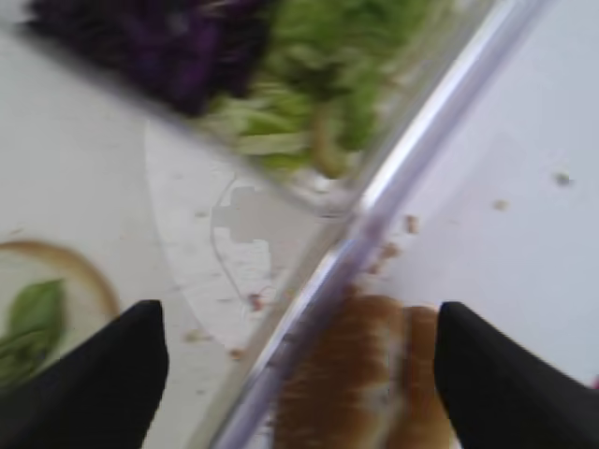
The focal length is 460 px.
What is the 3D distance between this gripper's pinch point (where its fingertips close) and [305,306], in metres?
0.135

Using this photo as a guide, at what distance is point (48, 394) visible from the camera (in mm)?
76

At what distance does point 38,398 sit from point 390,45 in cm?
19.4

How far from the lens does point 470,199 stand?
25.0 cm

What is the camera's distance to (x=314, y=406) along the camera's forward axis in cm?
20.7

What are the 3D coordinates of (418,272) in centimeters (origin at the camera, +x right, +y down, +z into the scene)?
(6.5, 3.5, 25.5)

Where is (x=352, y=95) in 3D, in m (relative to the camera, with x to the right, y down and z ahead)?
(0.024, -0.055, 0.217)

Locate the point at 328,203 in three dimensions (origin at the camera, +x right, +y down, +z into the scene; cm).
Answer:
(1.4, -0.4, 24.8)

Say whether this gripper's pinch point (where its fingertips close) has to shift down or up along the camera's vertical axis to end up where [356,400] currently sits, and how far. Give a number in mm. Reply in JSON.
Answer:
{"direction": "down", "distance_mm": 46}

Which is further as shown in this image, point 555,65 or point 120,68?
point 555,65

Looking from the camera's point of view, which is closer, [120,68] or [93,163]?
[120,68]

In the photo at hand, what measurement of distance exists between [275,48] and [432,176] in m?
0.107

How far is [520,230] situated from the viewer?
0.253 metres

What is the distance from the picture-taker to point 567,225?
0.253 m

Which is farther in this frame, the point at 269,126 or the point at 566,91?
the point at 566,91

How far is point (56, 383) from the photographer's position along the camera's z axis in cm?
7.9

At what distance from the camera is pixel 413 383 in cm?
18.7

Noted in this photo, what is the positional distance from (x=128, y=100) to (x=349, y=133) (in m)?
0.116

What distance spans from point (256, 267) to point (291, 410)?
7.5 cm

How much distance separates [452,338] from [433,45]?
0.548ft

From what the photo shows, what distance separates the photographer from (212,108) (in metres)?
0.229

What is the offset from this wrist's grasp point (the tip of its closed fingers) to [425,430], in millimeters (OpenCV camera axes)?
(48, 52, 59)

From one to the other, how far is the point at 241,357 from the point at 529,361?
0.640 feet

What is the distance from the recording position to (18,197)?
244 millimetres

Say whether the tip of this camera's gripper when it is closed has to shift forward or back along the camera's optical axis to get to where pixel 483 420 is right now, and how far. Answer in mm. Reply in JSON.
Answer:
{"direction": "back", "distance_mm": 26}
